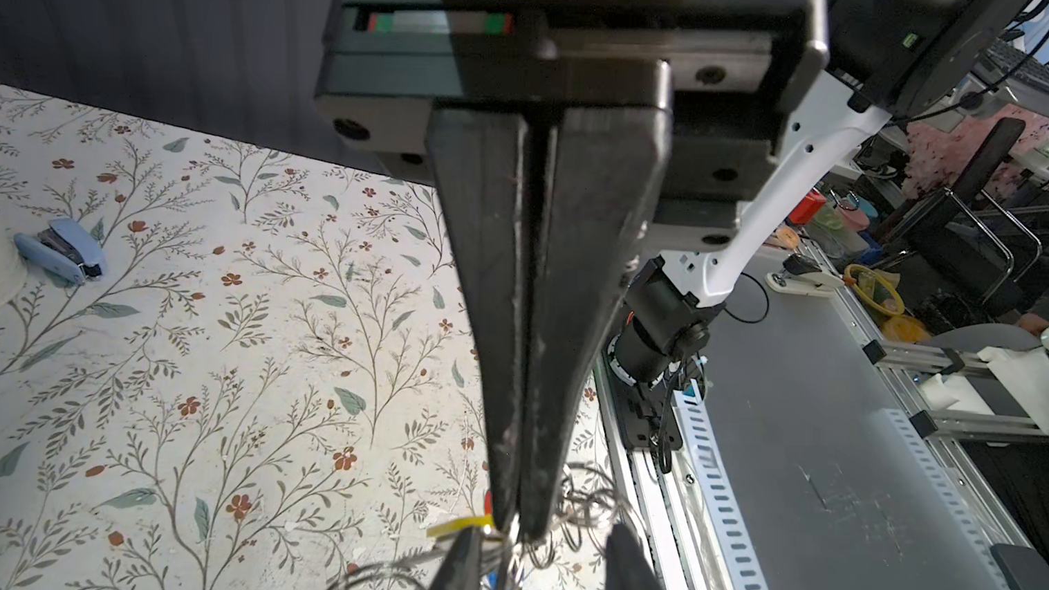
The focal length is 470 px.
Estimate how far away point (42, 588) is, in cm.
28.0
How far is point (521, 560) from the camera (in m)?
0.381
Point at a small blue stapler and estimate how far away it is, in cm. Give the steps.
Location: (63, 247)
Edges: (50, 271), (76, 222)
Size in pixels = √((76 - 50)² + (271 - 222)²) = 55 px
True size ≈ 4.4 cm
Distance from the camera = focal length × true size / size in pixels = 470 × 4.4 / 55 = 37.6 cm
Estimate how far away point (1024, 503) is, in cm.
66.7
